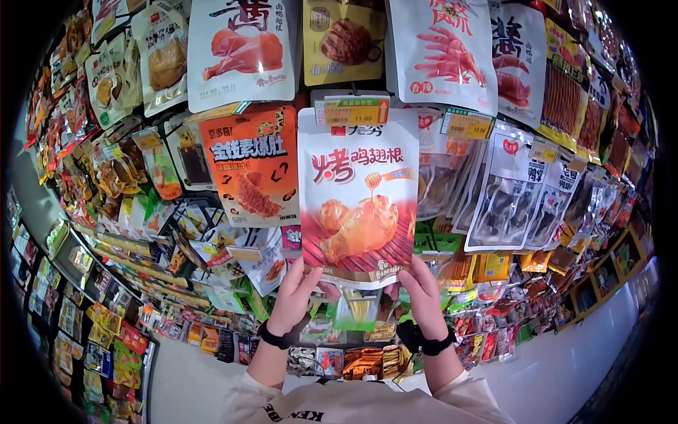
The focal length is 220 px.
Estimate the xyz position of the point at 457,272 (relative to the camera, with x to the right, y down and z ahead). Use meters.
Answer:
(0.406, 0.219, 0.635)

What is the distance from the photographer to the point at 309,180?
286mm

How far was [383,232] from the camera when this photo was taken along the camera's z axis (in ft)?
0.912

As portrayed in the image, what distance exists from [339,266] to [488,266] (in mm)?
622

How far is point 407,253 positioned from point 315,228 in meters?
0.134

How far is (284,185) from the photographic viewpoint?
0.404 metres

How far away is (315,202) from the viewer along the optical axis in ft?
0.932

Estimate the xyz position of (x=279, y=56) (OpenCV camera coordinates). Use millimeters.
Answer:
(-83, -213, 244)

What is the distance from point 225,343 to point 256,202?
1.176m

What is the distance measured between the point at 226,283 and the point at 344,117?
756mm

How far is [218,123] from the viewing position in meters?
0.306

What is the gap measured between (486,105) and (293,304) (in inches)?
15.72

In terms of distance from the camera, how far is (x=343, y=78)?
12.57 inches

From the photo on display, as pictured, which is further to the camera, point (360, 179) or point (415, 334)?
point (415, 334)

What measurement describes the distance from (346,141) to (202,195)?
1.986ft

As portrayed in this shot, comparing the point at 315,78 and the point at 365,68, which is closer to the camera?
the point at 315,78

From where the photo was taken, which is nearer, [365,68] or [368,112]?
[368,112]

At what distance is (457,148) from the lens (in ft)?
1.213

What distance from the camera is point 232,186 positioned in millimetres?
379

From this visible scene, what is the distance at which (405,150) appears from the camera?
11.15 inches

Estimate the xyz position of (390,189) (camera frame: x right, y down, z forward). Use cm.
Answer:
(7.0, -2.5, 28.6)
